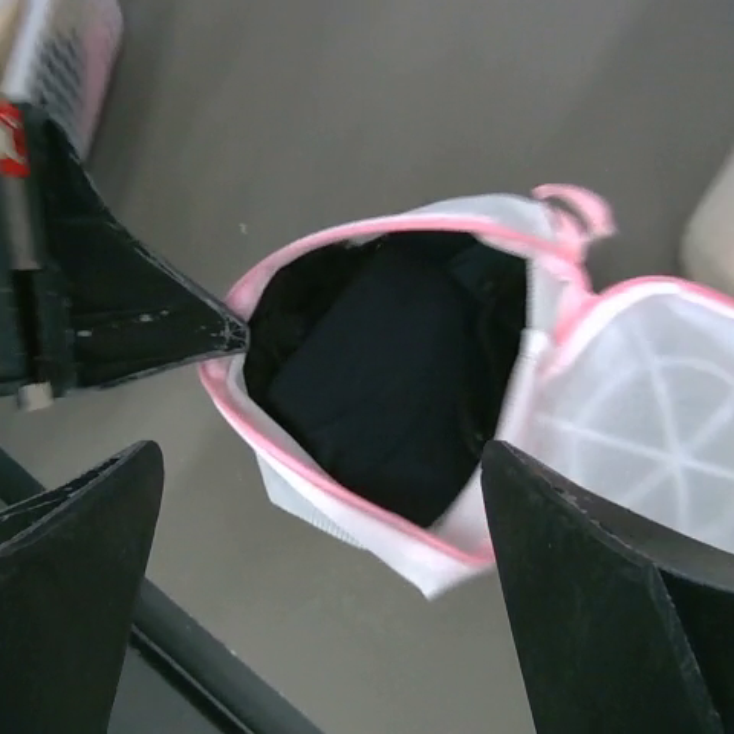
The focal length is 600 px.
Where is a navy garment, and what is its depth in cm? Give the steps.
Location: (386, 340)
Opposite edges: (267, 290), (501, 407)
Span in the image = sqrt((501 - 267)^2 + (407 - 290)^2) = 262 px
True span ≈ 11.8 cm
Distance = focal length * true span / span in the image = 600 * 11.8 / 262 = 27.0 cm
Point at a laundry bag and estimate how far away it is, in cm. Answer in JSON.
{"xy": [650, 389], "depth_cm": 27.6}
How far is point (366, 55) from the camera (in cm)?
39.9
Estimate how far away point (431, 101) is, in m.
0.382
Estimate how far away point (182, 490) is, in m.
0.391
